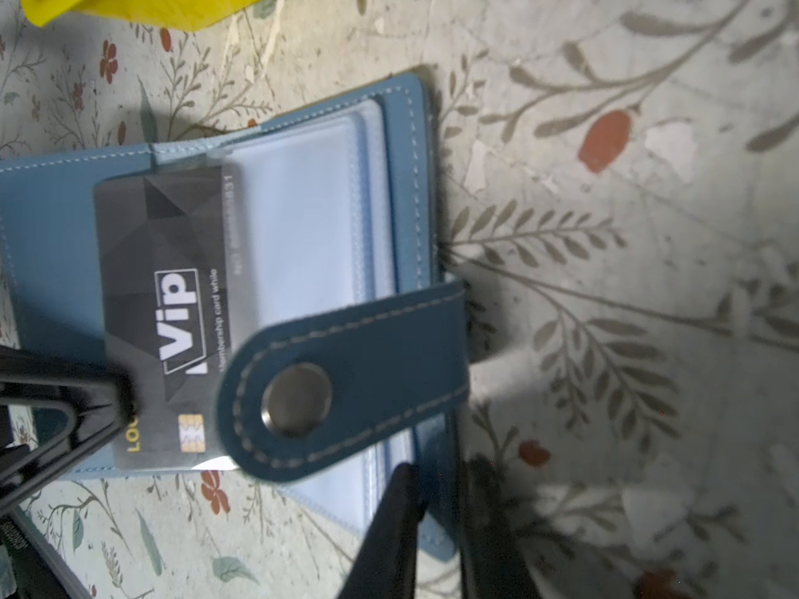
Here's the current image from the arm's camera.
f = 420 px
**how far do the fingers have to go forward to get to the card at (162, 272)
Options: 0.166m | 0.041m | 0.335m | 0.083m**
0.041m

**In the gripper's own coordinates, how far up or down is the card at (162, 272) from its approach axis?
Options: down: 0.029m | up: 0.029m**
up: 0.029m

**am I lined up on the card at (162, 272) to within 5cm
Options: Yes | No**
No

